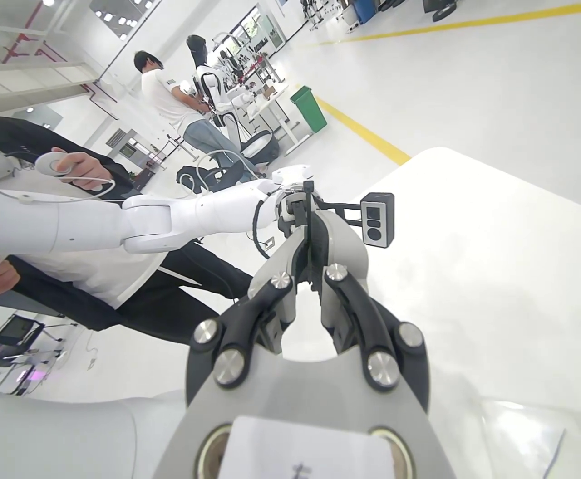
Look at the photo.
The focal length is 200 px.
(1) Which is closer to the camera if you compare the spot at pixel (395,45) and the spot at pixel (545,199)? Use a full sentence.
Solution: Of the spot at pixel (395,45) and the spot at pixel (545,199), the one in front from the camera's view is the spot at pixel (545,199).
(2) Which is closer to the camera if you compare the spot at pixel (255,139) and the spot at pixel (271,77)? Use a full sentence.
Solution: Of the spot at pixel (255,139) and the spot at pixel (271,77), the one in front from the camera's view is the spot at pixel (255,139).
(3) Which is closer to the camera if you compare the spot at pixel (361,294) and the spot at pixel (380,105)? Use a full sentence.
Solution: Of the spot at pixel (361,294) and the spot at pixel (380,105), the one in front from the camera's view is the spot at pixel (361,294).
